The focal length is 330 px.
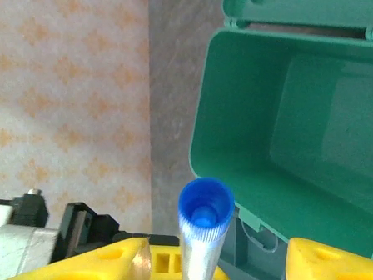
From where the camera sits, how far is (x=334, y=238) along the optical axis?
0.847 feet

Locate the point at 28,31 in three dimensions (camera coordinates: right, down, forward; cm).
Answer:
(-31.1, -21.6, 66.8)

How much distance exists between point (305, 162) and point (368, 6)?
0.206 metres

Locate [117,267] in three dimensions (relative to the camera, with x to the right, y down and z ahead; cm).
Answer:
(-1.5, 2.8, 7.4)

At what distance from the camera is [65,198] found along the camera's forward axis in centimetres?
70.1

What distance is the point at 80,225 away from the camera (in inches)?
8.20

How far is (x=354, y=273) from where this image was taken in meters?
0.068

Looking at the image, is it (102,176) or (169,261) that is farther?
(102,176)

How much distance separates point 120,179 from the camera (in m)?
0.766

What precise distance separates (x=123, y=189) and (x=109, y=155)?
8.5cm

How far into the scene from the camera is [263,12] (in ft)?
0.924

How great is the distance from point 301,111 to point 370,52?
0.155 m

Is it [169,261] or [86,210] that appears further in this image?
[86,210]

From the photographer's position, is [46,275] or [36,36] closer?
[46,275]

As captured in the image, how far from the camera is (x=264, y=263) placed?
43.2cm

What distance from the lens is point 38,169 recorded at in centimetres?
67.5

